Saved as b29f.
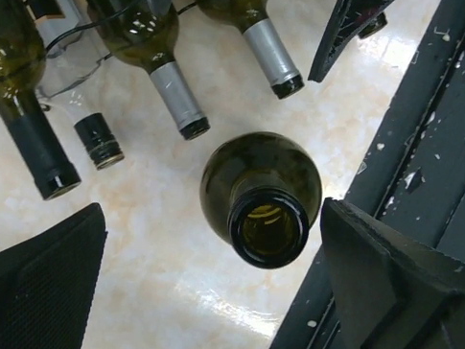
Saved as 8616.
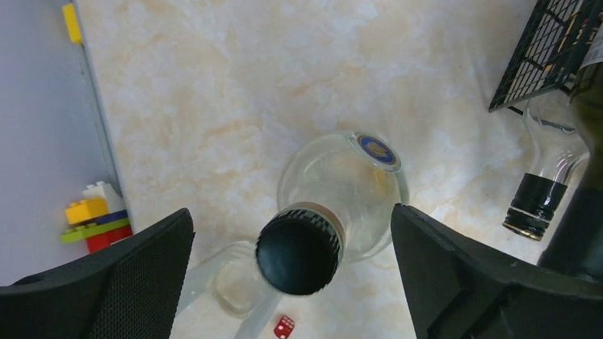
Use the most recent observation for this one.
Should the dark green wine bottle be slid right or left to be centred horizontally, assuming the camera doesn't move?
Left.

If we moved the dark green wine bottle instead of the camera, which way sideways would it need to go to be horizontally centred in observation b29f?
Right.

